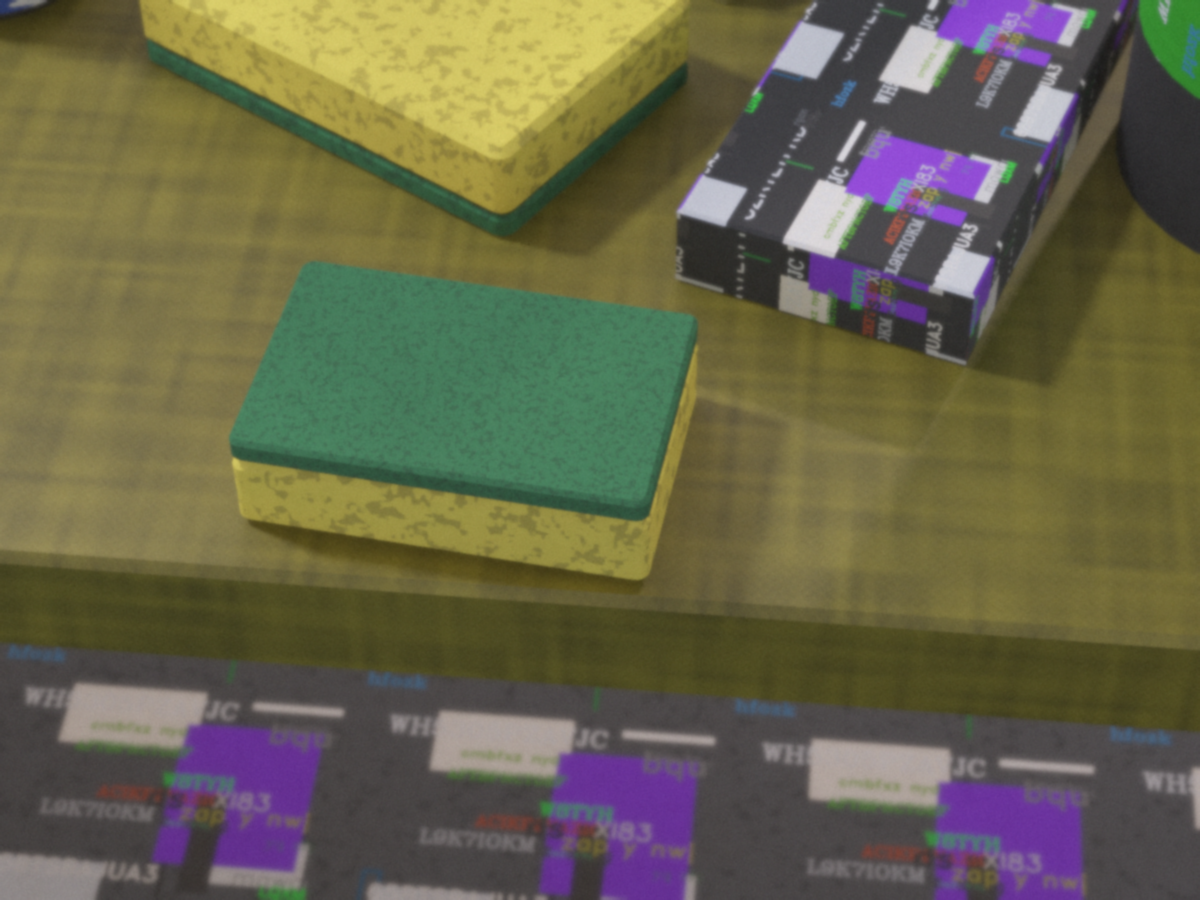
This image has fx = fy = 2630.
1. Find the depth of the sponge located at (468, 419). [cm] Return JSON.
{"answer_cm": 52.5}
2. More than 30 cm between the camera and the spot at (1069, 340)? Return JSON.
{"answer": true}
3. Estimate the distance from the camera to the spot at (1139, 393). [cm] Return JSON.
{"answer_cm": 56.3}
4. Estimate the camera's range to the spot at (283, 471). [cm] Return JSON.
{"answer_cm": 52.5}
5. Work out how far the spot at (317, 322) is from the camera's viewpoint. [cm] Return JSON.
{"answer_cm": 54.4}
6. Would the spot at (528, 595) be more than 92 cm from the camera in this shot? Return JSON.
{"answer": false}
